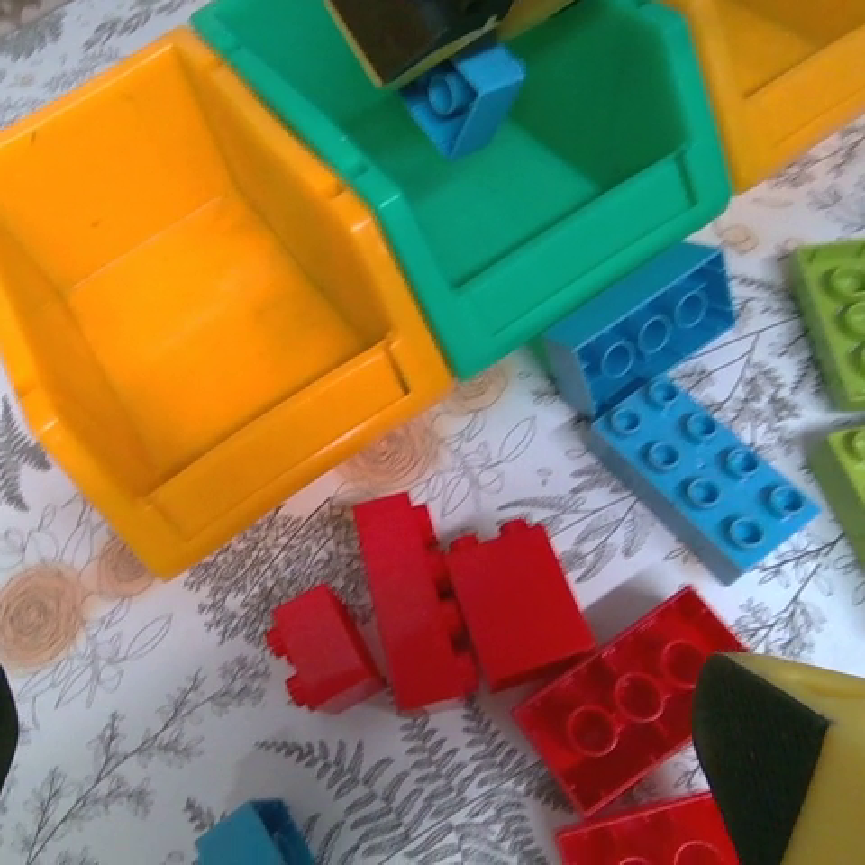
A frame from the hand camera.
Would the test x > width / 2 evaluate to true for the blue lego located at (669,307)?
Yes
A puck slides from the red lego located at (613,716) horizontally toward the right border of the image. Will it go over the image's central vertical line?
No
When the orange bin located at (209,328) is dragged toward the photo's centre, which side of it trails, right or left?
Left
